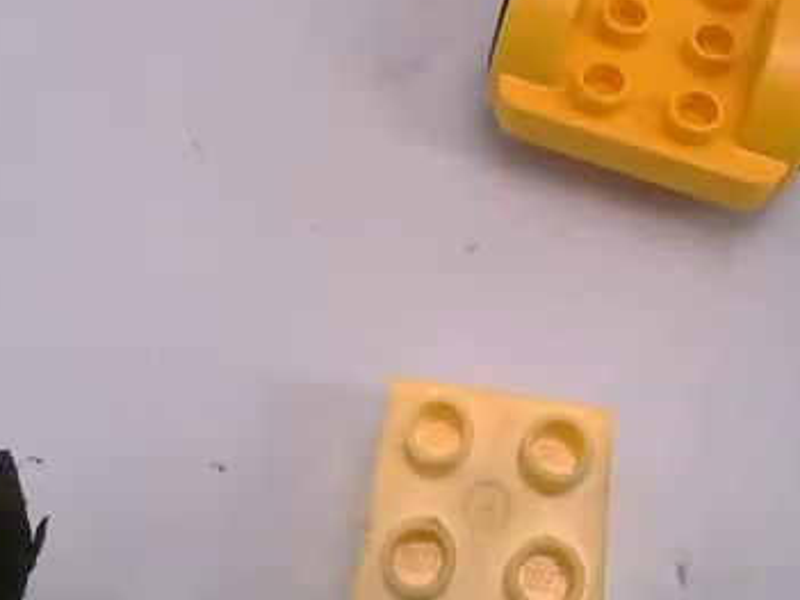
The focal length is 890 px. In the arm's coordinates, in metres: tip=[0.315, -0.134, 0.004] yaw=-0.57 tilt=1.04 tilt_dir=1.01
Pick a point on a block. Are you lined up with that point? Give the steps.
Block: pixel (479, 587)
Spot straight below the gripper: (465, 538)
Gap right in the image ~ 0.002 m
Gap up in the image ~ -0.006 m
Image right, in the arm's axes = (cos(yaw), sin(yaw)) = (cos(-0.57), sin(-0.57)) = (0.842, -0.540)
Image up, in the arm's axes = (-sin(yaw), cos(yaw)) = (0.540, 0.842)
Move = gap right * image right + gap up * image up = 0.002 * (0.842, -0.540) + (-0.006) * (0.540, 0.842) = (-0.002, -0.006) m
Target = tip + move = (0.315, -0.134) + (-0.002, -0.006) = (0.313, -0.140) m
Length of the move = sqrt((-0.002)**2 + (-0.006)**2) = 0.006 m
Lined up (within 0.02 m)? 0.006 < 0.02, so yes
